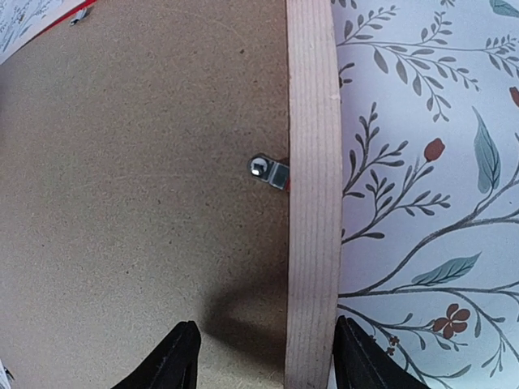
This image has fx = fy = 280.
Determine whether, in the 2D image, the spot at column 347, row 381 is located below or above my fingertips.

below

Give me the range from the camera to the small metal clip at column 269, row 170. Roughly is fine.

10 centimeters

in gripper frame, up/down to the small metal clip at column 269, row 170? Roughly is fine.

5 centimeters up

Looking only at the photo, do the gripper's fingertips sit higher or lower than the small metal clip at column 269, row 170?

lower

